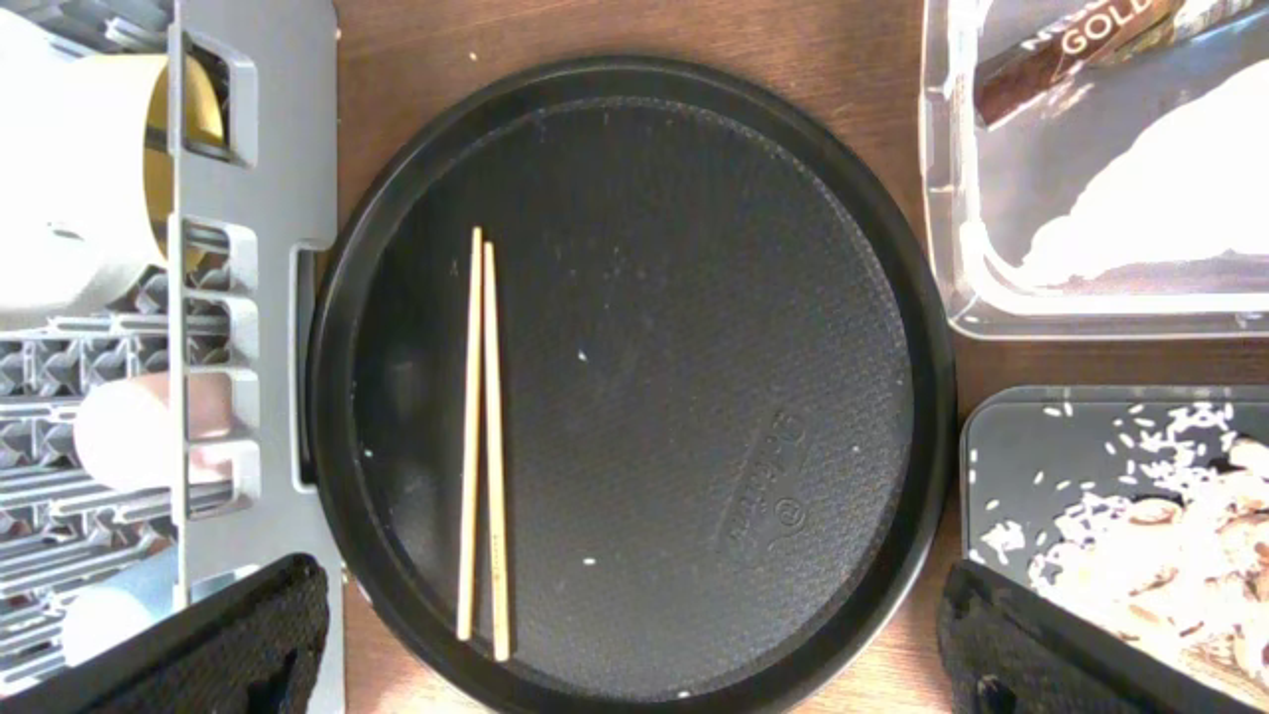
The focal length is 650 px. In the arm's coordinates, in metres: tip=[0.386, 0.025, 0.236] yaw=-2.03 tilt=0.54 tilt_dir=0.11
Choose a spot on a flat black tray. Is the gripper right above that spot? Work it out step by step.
Flat black tray: at (986, 447)
Where the gripper would land: (779, 437)
Error right in the image ≈ 0.093 m
Error up in the image ≈ -0.001 m
Image right, in the arm's axes = (cos(yaw), sin(yaw)) = (cos(-2.03), sin(-2.03)) = (-0.443, -0.896)
Image up, in the arm's axes = (-sin(yaw), cos(yaw)) = (0.896, -0.443)
Move = error right × image right + error up × image up = 0.093 × (-0.443, -0.896) + (-0.001) × (0.896, -0.443) = (-0.042, -0.083) m
Goal = tip + move = (0.386, 0.025) + (-0.042, -0.083) = (0.344, -0.058) m
Length of the move = √((-0.042)² + (-0.083)²) = 0.093 m
Lined up (within 0.02 m)? 0.093 ≥ 0.02, so no
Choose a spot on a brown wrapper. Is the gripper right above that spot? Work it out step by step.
Brown wrapper: at (1081, 48)
Where the gripper would land: (779, 437)
Error right in the image ≈ 0.120 m
Error up in the image ≈ 0.160 m
Image right, in the arm's axes = (cos(yaw), sin(yaw)) = (cos(-2.03), sin(-2.03)) = (-0.443, -0.896)
Image up, in the arm's axes = (-sin(yaw), cos(yaw)) = (0.896, -0.443)
Move = error right × image right + error up × image up = 0.120 × (-0.443, -0.896) + 0.160 × (0.896, -0.443) = (0.090, -0.178) m
Goal = tip + move = (0.386, 0.025) + (0.090, -0.178) = (0.476, -0.153) m
Length of the move = √(0.090² + (-0.178)²) = 0.199 m
Lined up (within 0.02 m)? 0.199 ≥ 0.02, so no
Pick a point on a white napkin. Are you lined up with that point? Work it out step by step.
White napkin: at (1162, 199)
Where the gripper would land: (779, 437)
Error right in the image ≈ 0.149 m
Error up in the image ≈ 0.100 m
Image right, in the arm's axes = (cos(yaw), sin(yaw)) = (cos(-2.03), sin(-2.03)) = (-0.443, -0.896)
Image up, in the arm's axes = (-sin(yaw), cos(yaw)) = (0.896, -0.443)
Move = error right × image right + error up × image up = 0.149 × (-0.443, -0.896) + 0.100 × (0.896, -0.443) = (0.024, -0.178) m
Goal = tip + move = (0.386, 0.025) + (0.024, -0.178) = (0.410, -0.153) m
Length of the move = √(0.024² + (-0.178)²) = 0.180 m
Lined up (within 0.02 m)? 0.180 ≥ 0.02, so no
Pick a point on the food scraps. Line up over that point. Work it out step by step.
Food scraps: at (1170, 566)
Where the gripper would land: (779, 437)
Error right in the image ≈ 0.160 m
Error up in the image ≈ -0.047 m
Image right, in the arm's axes = (cos(yaw), sin(yaw)) = (cos(-2.03), sin(-2.03)) = (-0.443, -0.896)
Image up, in the arm's axes = (-sin(yaw), cos(yaw)) = (0.896, -0.443)
Move = error right × image right + error up × image up = 0.160 × (-0.443, -0.896) + (-0.047) × (0.896, -0.443) = (-0.113, -0.123) m
Goal = tip + move = (0.386, 0.025) + (-0.113, -0.123) = (0.273, -0.098) m
Length of the move = √((-0.113)² + (-0.123)²) = 0.167 m
Already lined up (within 0.02 m)? 0.167 ≥ 0.02, so no
